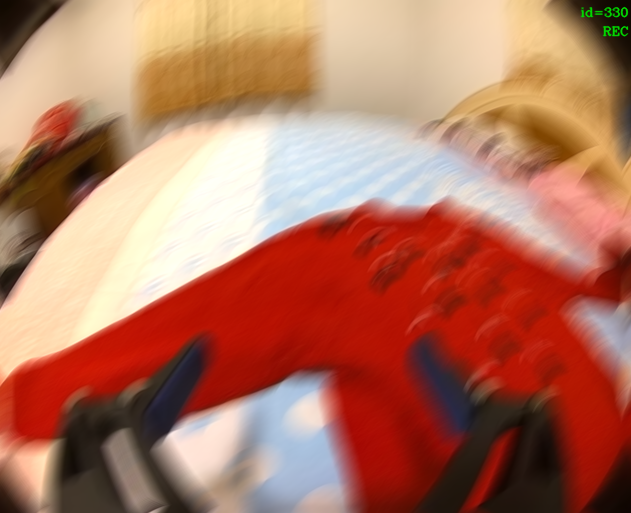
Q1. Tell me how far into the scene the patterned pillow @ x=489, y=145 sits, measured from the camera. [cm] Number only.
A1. 78.0

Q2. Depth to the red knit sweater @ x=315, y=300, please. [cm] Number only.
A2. 22.1

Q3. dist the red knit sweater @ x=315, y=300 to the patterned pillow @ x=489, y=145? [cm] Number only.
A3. 118.1

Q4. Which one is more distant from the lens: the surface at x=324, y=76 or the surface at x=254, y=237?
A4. surface at x=324, y=76

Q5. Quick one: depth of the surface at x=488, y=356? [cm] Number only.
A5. 16.3

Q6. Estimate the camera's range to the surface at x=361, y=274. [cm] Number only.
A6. 25.1

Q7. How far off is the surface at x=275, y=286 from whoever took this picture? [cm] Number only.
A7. 23.4

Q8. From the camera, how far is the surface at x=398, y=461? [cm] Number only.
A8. 11.1

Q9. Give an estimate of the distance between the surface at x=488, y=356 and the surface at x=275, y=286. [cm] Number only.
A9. 21.7

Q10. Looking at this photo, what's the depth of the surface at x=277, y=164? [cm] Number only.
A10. 50.3

